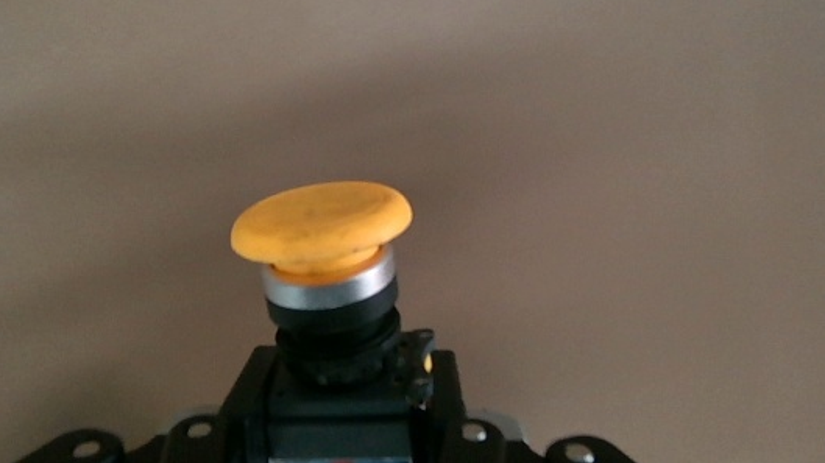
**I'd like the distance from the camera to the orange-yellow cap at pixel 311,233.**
Its depth is about 5.2in.

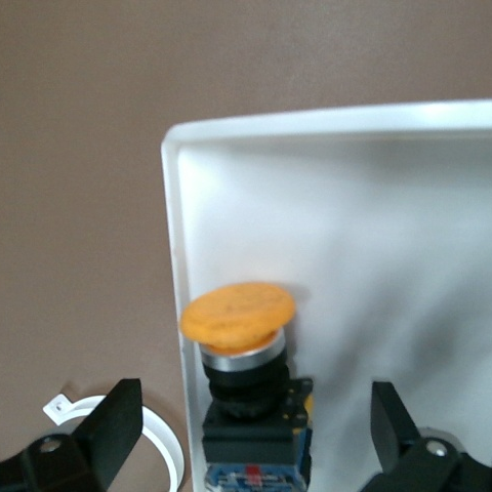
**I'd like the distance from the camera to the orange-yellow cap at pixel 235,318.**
Its depth is about 5.2in.

